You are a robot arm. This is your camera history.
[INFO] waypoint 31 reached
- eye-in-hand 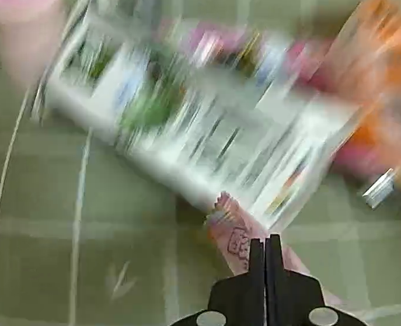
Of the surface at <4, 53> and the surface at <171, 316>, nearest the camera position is the surface at <171, 316>.
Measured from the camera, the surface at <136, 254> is 17.5 cm away.
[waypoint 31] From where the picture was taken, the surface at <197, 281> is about 17.3 cm away.
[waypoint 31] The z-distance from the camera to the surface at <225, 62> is 20.4 cm.
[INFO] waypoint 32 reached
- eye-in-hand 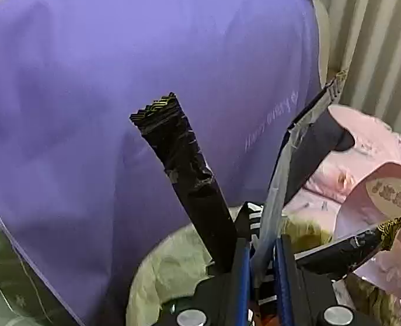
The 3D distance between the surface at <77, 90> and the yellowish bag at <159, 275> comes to 17.7 cm.
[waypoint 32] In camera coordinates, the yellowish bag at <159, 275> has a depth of 28.7 cm.
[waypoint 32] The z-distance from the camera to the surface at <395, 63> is 168.1 cm.
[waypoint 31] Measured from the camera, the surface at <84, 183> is 19.1 cm away.
